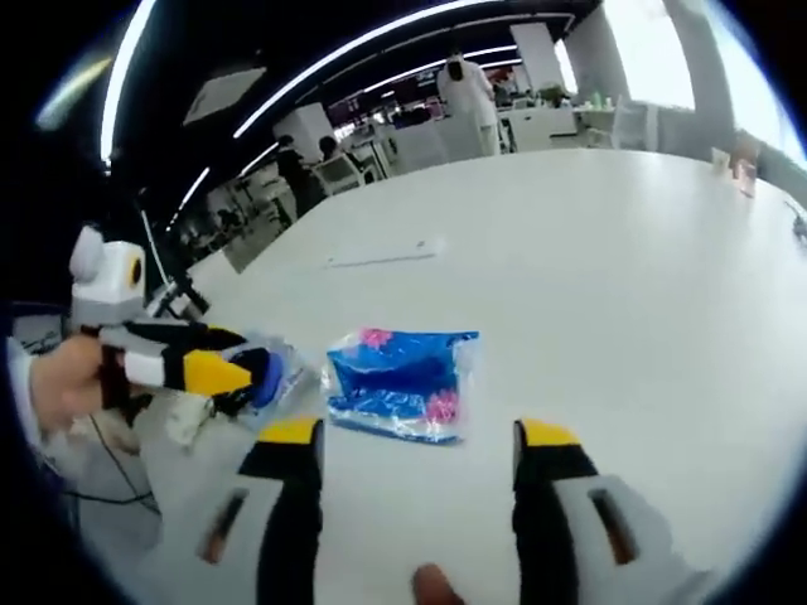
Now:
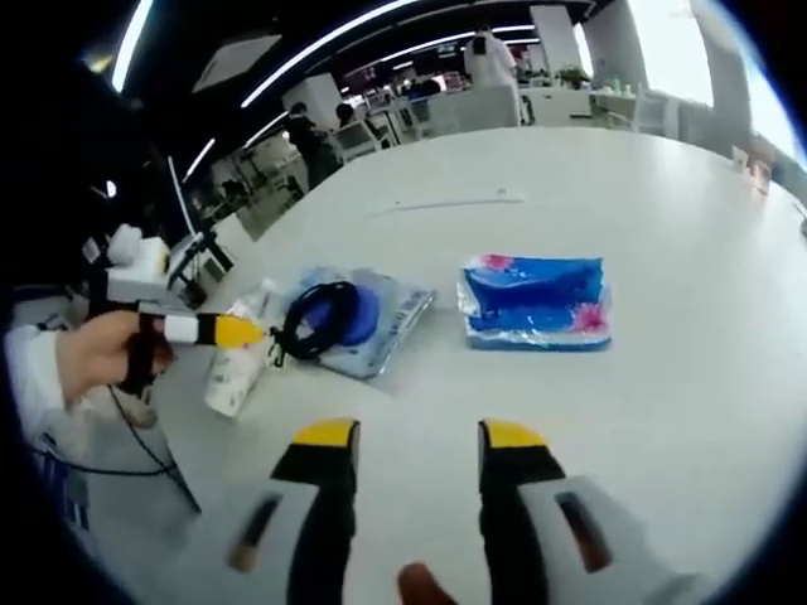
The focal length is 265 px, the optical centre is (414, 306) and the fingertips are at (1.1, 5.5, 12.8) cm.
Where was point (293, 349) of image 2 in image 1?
[220, 405]
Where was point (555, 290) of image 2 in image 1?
[408, 376]
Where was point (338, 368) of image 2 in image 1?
[247, 425]
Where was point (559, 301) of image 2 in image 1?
[416, 386]
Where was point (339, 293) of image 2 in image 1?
[255, 360]
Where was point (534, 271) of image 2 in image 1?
[406, 348]
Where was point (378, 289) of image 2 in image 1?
[284, 358]
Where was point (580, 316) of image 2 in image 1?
[431, 407]
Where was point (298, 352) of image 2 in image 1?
[224, 407]
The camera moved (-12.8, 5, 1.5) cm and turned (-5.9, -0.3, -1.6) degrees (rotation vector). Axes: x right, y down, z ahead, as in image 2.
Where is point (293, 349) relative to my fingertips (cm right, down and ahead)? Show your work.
In image 1: (220, 405)
Lens distortion: too large to triangulate
Estimated depth ≈ 26.9 cm
Right of the camera ≈ -13.5 cm
Down from the camera ≈ 4.8 cm
From the fingertips = (right, down, depth) - fingertips = (-13.5, 4.8, 26.9) - (1.1, 5.5, 12.8) = (-14.6, -0.7, 14.1) cm
Between the fingers? no
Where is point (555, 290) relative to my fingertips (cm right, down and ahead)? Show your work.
In image 1: (408, 376)
Lens distortion: too large to triangulate
Estimated depth ≈ 20.7 cm
Right of the camera ≈ 12.2 cm
Down from the camera ≈ -1.4 cm
From the fingertips = (right, down, depth) - fingertips = (12.2, -1.4, 20.7) - (1.1, 5.5, 12.8) = (11.1, -6.9, 7.9) cm
Between the fingers? no
